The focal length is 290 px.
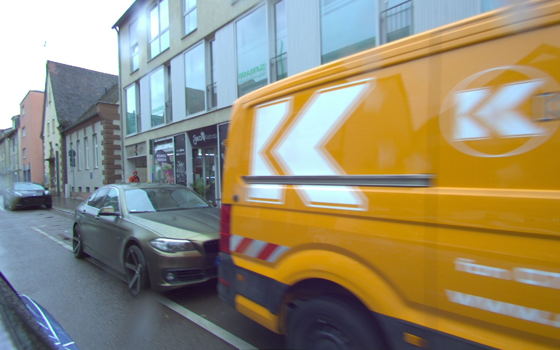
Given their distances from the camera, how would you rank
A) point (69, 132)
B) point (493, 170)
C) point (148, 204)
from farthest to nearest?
point (69, 132) > point (148, 204) > point (493, 170)

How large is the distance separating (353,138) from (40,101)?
4459 centimetres

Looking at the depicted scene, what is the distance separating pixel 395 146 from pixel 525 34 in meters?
0.73

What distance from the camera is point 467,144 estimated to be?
4.62 feet

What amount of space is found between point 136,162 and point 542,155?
1756cm

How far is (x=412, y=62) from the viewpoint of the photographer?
62.9 inches

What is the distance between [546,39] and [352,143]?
93 centimetres

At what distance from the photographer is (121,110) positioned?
19.0 m

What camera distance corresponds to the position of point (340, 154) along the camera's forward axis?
1714mm

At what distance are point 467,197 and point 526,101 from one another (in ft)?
1.58

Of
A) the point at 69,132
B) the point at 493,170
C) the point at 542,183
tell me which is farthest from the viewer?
the point at 69,132

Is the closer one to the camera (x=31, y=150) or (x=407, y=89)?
(x=407, y=89)

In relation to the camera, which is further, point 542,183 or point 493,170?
point 493,170

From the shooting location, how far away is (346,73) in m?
1.94

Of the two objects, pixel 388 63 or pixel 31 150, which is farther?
pixel 31 150

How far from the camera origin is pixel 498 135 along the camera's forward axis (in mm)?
1343

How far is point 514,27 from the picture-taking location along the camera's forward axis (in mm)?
1345

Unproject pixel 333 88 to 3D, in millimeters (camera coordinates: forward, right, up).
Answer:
(1859, 369, 529)

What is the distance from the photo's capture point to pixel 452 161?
56.7 inches

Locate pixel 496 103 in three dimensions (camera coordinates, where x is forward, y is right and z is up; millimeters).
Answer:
(1366, 1035, 322)

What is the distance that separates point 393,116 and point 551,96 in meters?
0.64

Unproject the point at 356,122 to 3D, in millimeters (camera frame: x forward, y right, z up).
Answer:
(1834, 509, 315)

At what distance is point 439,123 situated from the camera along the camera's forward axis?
150 centimetres
